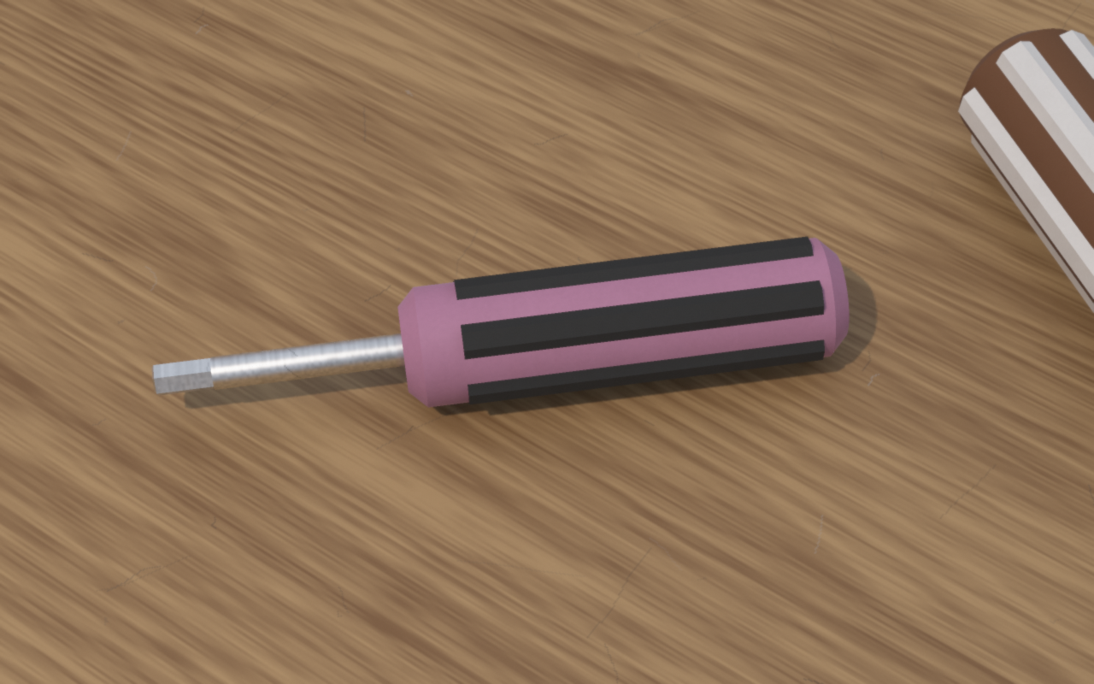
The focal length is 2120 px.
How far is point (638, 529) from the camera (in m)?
0.353
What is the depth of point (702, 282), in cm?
35.7
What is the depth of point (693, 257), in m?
0.360
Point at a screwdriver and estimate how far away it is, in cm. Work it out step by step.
Position in the image: (579, 327)
Edges: (152, 380), (847, 294)
Span in pixels = √((847 − 152)² + (380 − 294)²) = 700 px
Actual span ≈ 11.8 cm
Depth = focal length × actual span / span in pixels = 2120 × 11.8 / 700 = 35.7 cm
